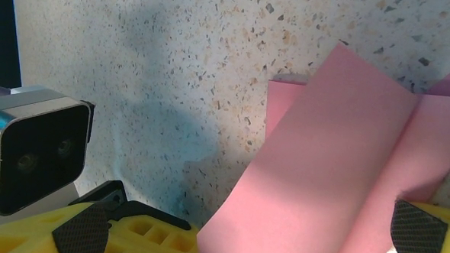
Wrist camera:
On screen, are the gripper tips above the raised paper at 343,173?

no

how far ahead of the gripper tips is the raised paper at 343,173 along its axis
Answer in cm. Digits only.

0.9

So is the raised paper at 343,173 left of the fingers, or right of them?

right

